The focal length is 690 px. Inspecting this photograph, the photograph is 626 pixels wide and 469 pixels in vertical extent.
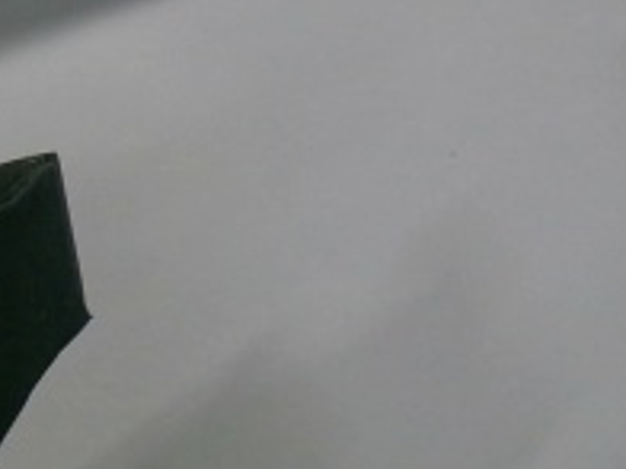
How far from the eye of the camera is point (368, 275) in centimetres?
15.6

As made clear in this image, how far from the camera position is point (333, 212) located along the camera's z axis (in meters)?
0.165

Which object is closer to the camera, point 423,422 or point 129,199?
point 423,422

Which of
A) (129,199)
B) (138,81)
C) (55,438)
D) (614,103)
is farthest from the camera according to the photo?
(614,103)

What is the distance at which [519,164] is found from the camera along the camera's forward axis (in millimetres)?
183

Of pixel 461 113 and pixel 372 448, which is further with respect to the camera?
pixel 461 113

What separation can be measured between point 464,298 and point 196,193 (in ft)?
0.218

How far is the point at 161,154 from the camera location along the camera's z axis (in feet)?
0.552

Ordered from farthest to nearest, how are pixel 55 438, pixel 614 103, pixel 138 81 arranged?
pixel 614 103, pixel 138 81, pixel 55 438

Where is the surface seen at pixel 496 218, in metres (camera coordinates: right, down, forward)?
(0.046, -0.004, 0.172)

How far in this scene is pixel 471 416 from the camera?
0.461ft

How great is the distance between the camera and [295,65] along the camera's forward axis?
19.3cm

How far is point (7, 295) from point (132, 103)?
104mm

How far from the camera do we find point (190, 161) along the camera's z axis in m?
0.168

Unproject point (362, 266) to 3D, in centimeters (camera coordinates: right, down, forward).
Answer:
(1.1, 0.7, 15.8)

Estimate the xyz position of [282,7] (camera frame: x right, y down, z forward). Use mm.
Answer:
(-9, -69, 206)

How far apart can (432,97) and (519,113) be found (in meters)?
0.026

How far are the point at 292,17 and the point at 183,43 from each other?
3.4cm

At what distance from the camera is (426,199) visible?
6.77 inches

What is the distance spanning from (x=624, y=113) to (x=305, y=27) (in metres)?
0.099

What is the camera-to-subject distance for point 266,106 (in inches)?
7.19

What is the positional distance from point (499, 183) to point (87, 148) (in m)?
0.103

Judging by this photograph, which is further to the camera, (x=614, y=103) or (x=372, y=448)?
(x=614, y=103)
